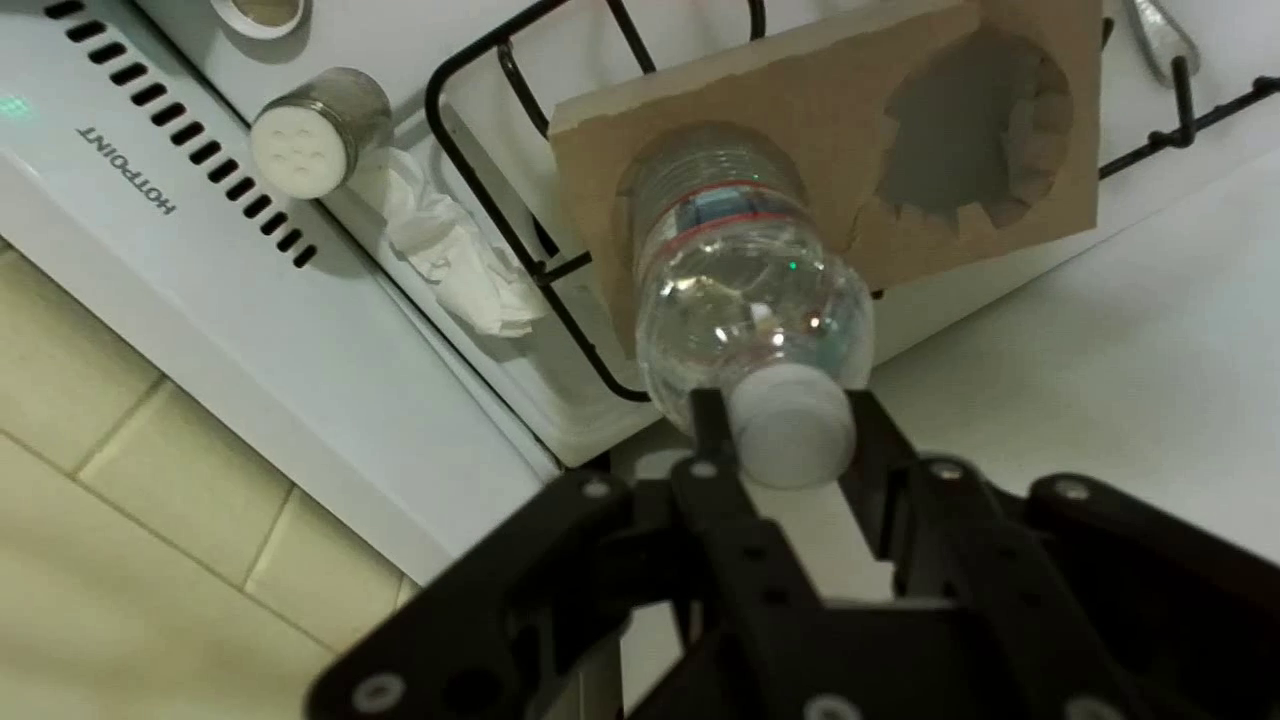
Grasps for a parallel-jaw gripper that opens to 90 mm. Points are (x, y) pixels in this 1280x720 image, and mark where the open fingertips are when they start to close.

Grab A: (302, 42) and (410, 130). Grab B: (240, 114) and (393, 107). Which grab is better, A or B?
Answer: B

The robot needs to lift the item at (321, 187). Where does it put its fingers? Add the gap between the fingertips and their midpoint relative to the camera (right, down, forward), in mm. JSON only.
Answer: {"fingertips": [[266, 73], [373, 187]], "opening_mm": 63, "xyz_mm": [-148, -106, 336]}

